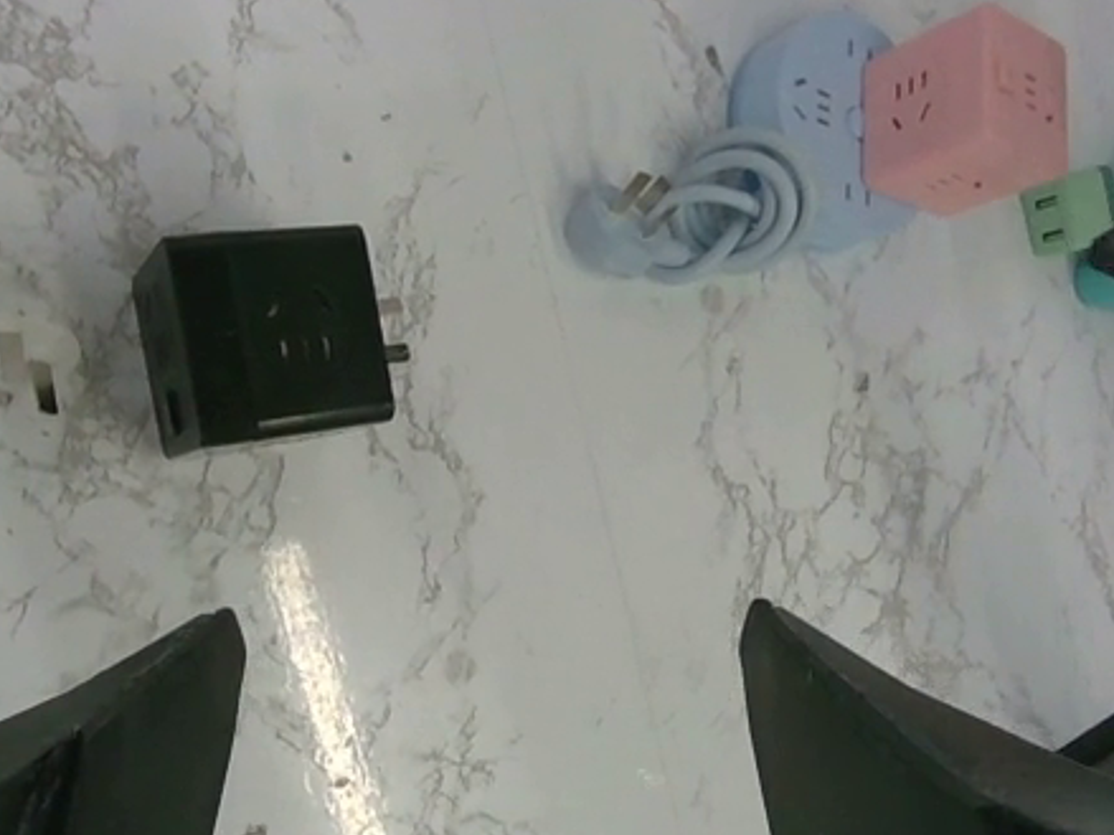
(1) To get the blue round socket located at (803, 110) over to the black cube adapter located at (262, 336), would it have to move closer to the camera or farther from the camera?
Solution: Closer
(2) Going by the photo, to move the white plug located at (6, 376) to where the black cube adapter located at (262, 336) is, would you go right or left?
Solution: Right
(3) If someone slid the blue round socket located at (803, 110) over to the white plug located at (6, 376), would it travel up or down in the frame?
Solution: Down
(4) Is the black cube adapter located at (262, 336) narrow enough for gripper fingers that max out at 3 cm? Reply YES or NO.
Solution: NO
